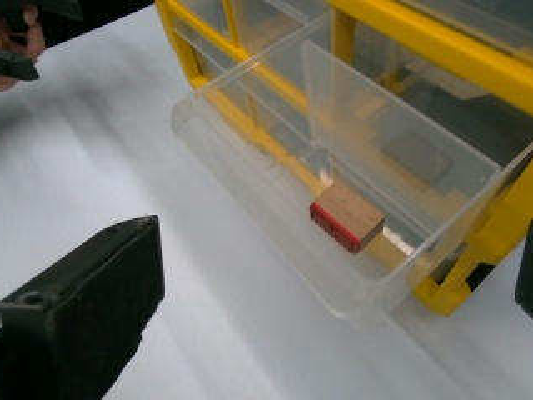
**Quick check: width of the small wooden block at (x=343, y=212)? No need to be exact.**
A grasp on the small wooden block at (x=343, y=212) requires a jaw opening of about 3 cm.

